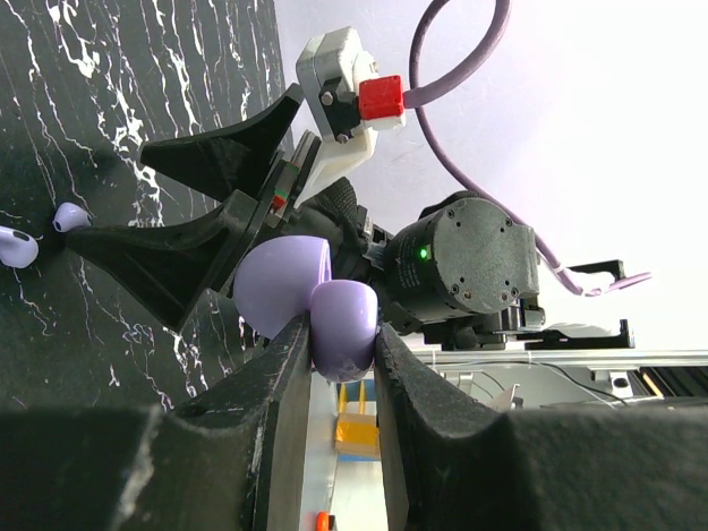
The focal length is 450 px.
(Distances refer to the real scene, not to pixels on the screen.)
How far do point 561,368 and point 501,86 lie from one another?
0.593 meters

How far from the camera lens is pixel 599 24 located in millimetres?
709

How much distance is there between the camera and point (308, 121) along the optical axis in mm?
809

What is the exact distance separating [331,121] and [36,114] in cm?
16.0

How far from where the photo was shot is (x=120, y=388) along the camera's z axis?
28.4 centimetres

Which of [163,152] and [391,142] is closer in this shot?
[163,152]

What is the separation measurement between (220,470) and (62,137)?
0.265 metres

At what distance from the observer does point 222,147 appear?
29.2cm

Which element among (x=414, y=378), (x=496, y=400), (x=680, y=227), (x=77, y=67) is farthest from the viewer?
(x=496, y=400)

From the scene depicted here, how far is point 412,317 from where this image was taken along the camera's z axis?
275mm

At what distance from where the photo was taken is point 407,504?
0.068 meters

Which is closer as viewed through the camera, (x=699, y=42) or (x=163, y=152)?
(x=163, y=152)

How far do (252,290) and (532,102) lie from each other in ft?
2.508

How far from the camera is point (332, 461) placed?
1.008 m

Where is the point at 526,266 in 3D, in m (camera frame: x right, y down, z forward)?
(0.086, 0.001, 0.222)

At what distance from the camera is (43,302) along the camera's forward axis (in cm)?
22.6

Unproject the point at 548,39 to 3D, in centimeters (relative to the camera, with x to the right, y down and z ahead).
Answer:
(31.7, -36.9, 72.5)

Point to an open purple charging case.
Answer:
[283, 280]
